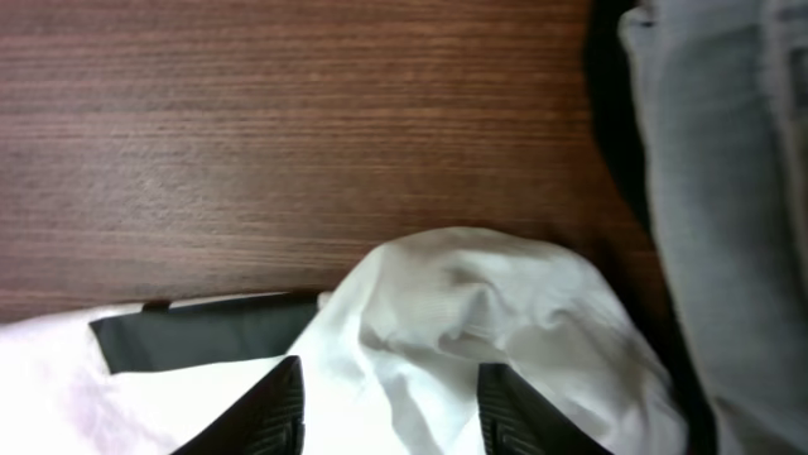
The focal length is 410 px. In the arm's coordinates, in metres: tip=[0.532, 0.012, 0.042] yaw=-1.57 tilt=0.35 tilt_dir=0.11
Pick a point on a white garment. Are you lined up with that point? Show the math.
White garment: pixel (461, 297)
Where the gripper would land: (403, 340)
Offset right in the image: about 0.016 m
Offset up in the image: about 0.013 m
Image right, in the arm's axes = (cos(yaw), sin(yaw)) = (cos(-1.57), sin(-1.57)) = (0.001, -1.000)
Image up, in the arm's axes = (-sin(yaw), cos(yaw)) = (1.000, 0.001)
Move = offset right * image right + offset up * image up = 0.016 * (0.001, -1.000) + 0.013 * (1.000, 0.001) = (0.013, -0.016) m
New position = tip + move = (0.532, 0.012) + (0.013, -0.016) = (0.545, -0.004) m
Distance to move = sqrt(0.013^2 + (-0.016)^2) = 0.021 m
Lined up (within 0.02 m)? 0.021 >= 0.02, so no
